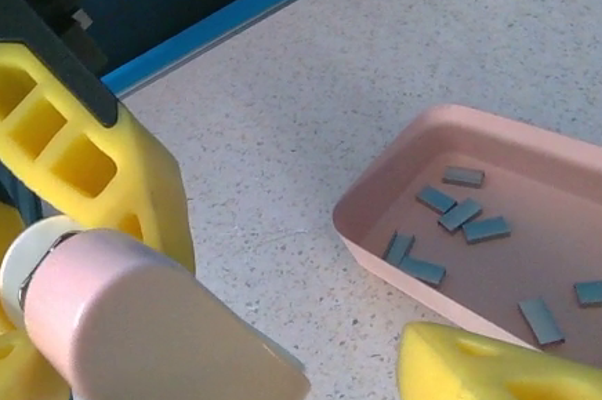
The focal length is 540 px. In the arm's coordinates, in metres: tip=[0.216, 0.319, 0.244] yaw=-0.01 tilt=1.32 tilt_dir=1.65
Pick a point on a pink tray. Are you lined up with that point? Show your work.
Pink tray: at (580, 203)
Spot straight below the gripper: (233, 350)
Error right in the image ≈ 0.151 m
Error up in the image ≈ 0.181 m
Image right, in the arm's axes = (cos(yaw), sin(yaw)) = (cos(-0.01), sin(-0.01)) = (1.000, -0.010)
Image up, in the arm's axes = (-sin(yaw), cos(yaw)) = (0.010, 1.000)
Move = error right × image right + error up × image up = 0.151 × (1.000, -0.010) + 0.181 × (0.010, 1.000) = (0.153, 0.179) m
Target = tip + move = (0.216, 0.319) + (0.153, 0.179) = (0.369, 0.498) m
Length of the move = √(0.153² + 0.179²) = 0.235 m
Lined up (within 0.02 m)? 0.235 ≥ 0.02, so no
